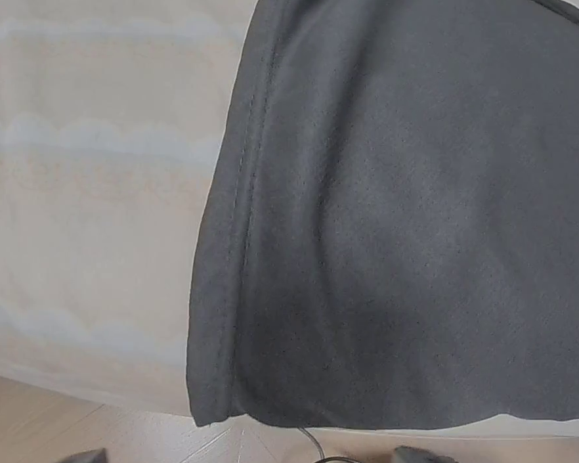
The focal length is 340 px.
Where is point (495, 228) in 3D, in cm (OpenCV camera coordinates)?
(9.3, -0.4, 14.4)

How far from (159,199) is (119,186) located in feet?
0.051

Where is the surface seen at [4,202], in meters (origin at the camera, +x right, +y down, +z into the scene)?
(-0.104, -0.015, 0.102)

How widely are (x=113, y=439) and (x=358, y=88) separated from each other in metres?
0.532

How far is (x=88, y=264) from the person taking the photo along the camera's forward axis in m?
0.103

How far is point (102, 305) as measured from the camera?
0.335 feet

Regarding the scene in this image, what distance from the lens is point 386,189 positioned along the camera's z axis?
13.7 cm

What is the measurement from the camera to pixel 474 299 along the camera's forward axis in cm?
13.5

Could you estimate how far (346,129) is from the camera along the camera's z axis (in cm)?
14.1

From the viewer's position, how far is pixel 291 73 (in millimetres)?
148

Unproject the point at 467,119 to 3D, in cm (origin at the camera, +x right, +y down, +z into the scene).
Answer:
(8.8, -5.7, 16.1)

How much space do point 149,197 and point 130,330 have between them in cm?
4.7

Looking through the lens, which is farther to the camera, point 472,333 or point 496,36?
point 496,36

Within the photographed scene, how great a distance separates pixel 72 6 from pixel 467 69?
223 mm

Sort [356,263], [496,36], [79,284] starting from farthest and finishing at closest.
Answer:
[496,36]
[356,263]
[79,284]

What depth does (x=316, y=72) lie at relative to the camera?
0.150m

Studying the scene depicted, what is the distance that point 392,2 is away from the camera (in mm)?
193

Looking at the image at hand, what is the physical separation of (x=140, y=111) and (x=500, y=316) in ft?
0.569

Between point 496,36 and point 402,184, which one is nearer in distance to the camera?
point 402,184

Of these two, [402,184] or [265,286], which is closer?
[265,286]

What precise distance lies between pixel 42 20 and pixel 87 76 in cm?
6.9

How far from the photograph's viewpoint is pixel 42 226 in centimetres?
10.2

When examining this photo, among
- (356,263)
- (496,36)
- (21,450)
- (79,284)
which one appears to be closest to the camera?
(79,284)
